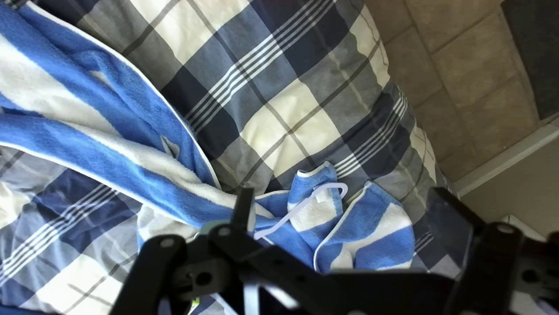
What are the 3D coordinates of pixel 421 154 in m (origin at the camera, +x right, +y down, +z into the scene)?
(0.335, -0.012, 0.770)

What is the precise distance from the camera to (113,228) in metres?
0.659

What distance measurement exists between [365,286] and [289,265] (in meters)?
0.022

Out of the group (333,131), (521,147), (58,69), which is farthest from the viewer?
(521,147)

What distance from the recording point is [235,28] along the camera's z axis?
547mm

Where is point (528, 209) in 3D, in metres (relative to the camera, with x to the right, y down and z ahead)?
(0.922, 0.186, 1.199)

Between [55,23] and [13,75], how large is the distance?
101 millimetres

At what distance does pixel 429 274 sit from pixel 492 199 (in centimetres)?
149.9

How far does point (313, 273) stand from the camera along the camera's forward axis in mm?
87

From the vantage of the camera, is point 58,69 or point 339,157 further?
point 339,157

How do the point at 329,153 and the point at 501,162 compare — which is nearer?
the point at 329,153

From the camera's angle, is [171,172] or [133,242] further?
[133,242]

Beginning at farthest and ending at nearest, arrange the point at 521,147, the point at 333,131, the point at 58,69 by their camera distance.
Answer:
the point at 521,147 → the point at 333,131 → the point at 58,69

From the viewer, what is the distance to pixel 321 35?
1.947 feet

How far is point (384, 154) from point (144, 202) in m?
0.486

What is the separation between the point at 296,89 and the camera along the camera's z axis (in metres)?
0.595

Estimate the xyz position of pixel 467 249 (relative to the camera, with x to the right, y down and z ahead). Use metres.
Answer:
(0.074, 0.036, 0.127)

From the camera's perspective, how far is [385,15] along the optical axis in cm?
123.5

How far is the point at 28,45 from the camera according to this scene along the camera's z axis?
481 millimetres

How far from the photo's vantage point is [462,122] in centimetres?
143.9

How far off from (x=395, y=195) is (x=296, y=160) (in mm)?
244

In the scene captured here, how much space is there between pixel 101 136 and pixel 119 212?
0.187 metres

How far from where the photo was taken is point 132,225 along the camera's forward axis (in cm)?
66.0
